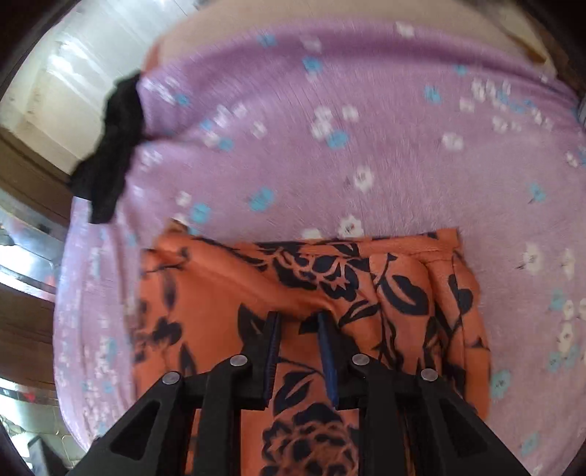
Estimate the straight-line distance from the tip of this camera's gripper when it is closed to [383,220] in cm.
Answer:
9.0

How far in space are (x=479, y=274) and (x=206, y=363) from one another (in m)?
0.185

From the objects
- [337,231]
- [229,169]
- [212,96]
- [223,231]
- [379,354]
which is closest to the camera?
[379,354]

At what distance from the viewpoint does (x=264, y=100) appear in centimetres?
22.7

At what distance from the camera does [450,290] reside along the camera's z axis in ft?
0.311

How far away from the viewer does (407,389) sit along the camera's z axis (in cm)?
6.3

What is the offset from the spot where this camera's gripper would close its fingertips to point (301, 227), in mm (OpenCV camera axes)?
(3, -59, 41)

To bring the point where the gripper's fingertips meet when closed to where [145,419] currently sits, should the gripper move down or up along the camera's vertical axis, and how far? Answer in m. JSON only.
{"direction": "down", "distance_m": 0.017}

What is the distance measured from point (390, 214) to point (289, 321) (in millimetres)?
102

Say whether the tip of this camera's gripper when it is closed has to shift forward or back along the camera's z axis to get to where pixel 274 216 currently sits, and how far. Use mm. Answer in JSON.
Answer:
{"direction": "forward", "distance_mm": 53}

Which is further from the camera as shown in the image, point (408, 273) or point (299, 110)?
point (299, 110)

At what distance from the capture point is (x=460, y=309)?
89 millimetres

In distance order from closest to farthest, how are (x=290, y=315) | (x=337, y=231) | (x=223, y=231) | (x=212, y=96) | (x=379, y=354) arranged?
(x=379, y=354) < (x=290, y=315) < (x=337, y=231) < (x=223, y=231) < (x=212, y=96)

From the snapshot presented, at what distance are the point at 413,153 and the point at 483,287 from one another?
0.121 m

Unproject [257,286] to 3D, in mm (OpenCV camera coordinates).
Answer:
(-22, 16, 124)

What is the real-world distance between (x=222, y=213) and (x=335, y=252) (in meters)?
0.129

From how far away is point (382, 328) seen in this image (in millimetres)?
99

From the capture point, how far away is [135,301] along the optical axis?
0.704 feet

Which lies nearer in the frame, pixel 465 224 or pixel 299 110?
pixel 465 224

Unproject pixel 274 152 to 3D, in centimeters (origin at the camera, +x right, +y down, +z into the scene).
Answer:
(-2.3, -10.7, 20.8)

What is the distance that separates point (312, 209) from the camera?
173mm

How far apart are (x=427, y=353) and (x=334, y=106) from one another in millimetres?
236

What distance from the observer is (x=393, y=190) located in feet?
0.507

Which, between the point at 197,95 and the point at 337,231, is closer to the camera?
the point at 337,231

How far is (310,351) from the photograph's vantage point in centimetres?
11.4

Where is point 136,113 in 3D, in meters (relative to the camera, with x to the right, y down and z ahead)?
(-0.307, -0.277, 0.279)

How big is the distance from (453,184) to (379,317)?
12.6 centimetres
